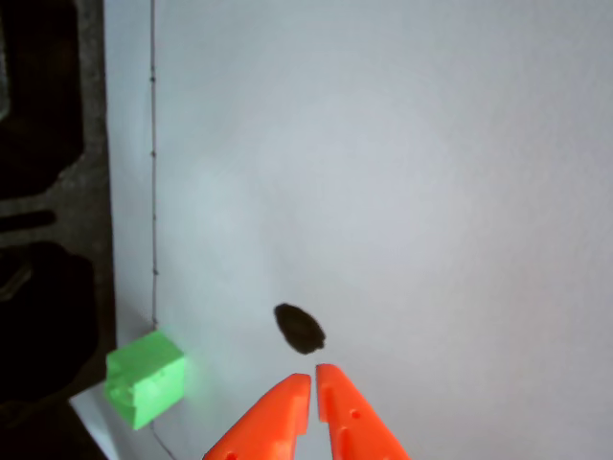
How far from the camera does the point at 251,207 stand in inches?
6.83

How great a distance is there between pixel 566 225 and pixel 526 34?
0.181ft

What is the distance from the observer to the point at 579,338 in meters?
0.098

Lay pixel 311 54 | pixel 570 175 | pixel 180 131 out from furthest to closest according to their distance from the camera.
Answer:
1. pixel 180 131
2. pixel 311 54
3. pixel 570 175

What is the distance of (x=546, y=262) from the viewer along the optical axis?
100 mm

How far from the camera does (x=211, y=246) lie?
20.2 cm

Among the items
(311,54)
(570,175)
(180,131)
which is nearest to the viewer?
(570,175)

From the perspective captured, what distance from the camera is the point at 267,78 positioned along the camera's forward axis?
151 millimetres

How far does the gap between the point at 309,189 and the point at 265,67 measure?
5.8cm

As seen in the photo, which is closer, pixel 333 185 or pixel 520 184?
pixel 520 184

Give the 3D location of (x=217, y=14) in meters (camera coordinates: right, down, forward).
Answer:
(-0.042, -0.106, 0.161)

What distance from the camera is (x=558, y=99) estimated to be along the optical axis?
0.091 m

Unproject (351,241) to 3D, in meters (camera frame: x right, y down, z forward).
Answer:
(0.020, 0.003, 0.141)

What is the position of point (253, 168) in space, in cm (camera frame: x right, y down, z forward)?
(-2.6, -3.3, 16.7)

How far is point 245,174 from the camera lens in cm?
17.1

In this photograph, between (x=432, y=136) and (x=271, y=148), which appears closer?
(x=432, y=136)

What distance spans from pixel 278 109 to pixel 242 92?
24mm

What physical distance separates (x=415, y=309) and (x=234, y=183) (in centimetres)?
11.0

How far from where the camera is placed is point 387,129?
0.400 feet

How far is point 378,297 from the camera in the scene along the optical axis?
5.44 inches

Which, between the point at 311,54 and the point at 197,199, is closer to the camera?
the point at 311,54

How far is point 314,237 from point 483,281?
0.070 meters

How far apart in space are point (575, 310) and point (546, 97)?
0.062 m
